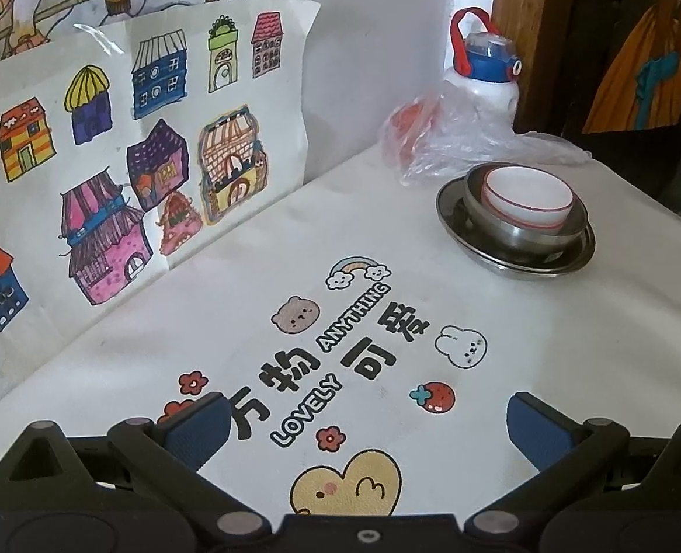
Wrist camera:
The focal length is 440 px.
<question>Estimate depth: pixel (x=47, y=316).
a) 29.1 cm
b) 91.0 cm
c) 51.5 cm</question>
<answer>a</answer>
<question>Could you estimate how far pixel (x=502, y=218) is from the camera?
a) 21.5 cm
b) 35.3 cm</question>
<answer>b</answer>
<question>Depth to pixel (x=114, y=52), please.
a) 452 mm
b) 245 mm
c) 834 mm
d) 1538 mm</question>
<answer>b</answer>
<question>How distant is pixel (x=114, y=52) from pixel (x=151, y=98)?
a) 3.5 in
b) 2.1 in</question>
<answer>b</answer>
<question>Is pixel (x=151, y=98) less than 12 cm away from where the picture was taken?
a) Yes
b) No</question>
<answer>b</answer>
